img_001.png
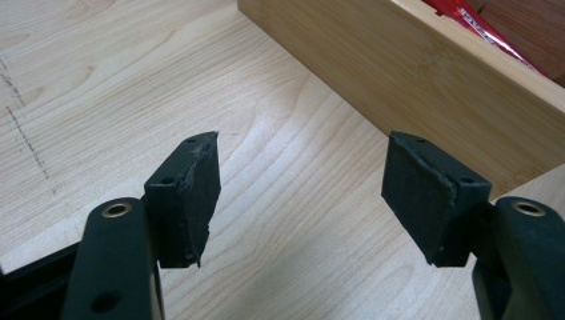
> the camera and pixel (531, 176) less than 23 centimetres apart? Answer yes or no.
yes
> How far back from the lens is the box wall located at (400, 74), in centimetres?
15.4
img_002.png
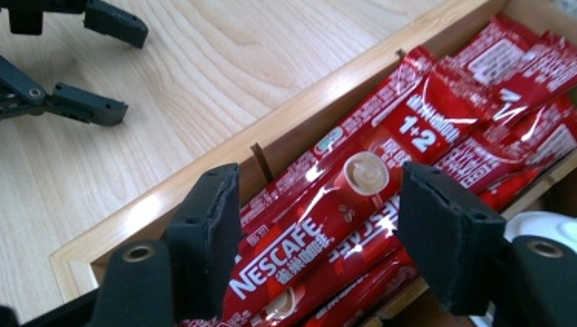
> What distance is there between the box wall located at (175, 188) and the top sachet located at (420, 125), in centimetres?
8.9
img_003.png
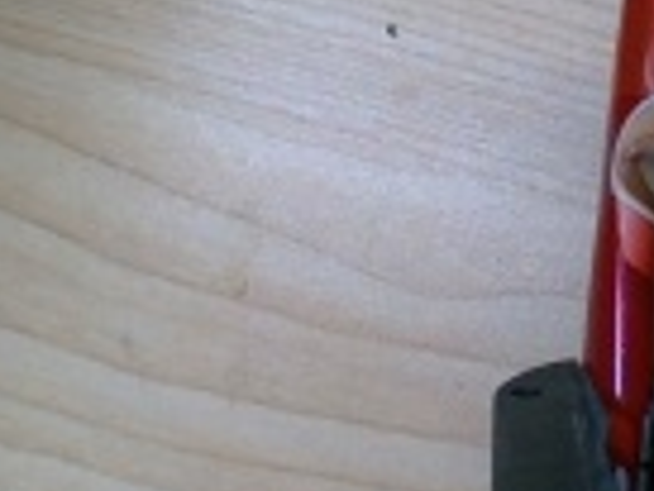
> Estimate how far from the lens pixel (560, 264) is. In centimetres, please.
13.7
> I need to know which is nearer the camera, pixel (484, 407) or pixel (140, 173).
pixel (484, 407)
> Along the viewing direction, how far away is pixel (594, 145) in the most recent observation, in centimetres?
14.4
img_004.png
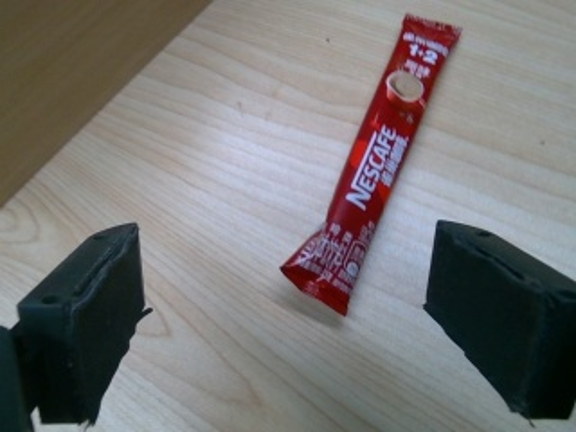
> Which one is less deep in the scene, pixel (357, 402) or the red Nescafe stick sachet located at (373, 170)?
pixel (357, 402)
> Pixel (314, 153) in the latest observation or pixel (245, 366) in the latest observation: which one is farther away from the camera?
pixel (314, 153) in the latest observation
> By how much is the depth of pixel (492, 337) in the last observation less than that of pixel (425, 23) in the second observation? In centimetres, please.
5.9
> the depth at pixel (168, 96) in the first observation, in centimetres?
19.0
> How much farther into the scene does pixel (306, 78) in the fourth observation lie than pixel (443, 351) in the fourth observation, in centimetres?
6.0
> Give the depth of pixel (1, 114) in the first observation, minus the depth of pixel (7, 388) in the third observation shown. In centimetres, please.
2.4
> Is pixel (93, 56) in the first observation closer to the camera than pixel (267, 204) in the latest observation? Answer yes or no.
no
